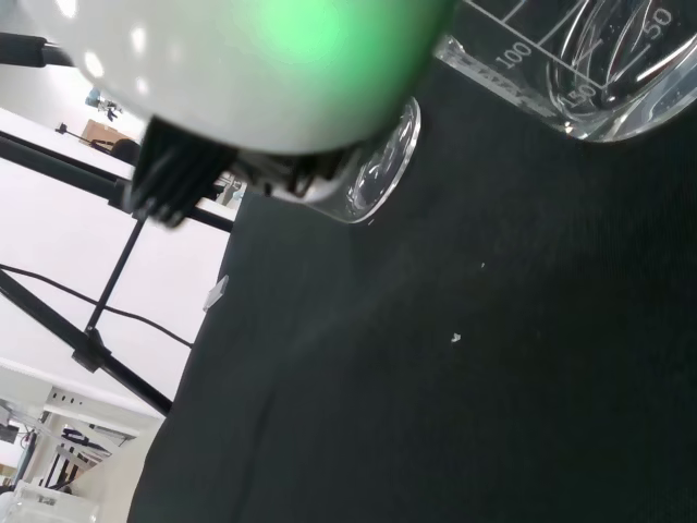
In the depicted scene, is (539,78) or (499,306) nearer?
(539,78)

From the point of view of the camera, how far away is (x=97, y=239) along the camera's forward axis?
1876mm

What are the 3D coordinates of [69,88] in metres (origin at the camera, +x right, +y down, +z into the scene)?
(-2.127, -1.319, 5.070)

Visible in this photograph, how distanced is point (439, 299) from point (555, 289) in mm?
51

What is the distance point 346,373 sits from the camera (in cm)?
23.6

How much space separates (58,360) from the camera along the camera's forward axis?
2130 mm

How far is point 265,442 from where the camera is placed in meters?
0.282

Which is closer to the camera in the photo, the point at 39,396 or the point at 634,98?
the point at 634,98

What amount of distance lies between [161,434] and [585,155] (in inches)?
16.19

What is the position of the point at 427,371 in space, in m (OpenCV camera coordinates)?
(0.021, 0.030, 0.185)

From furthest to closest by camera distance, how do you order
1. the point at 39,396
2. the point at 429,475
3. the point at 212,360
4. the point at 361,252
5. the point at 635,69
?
the point at 39,396, the point at 212,360, the point at 361,252, the point at 429,475, the point at 635,69

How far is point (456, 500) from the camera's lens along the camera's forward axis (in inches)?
5.93

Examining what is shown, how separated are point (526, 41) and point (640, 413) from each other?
7.1 cm

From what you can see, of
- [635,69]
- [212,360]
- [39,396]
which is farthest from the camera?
[39,396]

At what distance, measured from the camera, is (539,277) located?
157 millimetres

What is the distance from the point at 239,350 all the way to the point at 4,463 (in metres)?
3.547

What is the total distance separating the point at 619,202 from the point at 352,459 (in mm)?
112

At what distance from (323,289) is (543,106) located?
0.167m

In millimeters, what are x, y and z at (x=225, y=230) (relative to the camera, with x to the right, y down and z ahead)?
(-187, -49, 995)

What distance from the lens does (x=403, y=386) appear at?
19.4cm

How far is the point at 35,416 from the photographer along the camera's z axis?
2292 mm

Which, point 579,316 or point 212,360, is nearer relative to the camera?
point 579,316

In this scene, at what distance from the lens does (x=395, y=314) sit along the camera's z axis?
8.61 inches
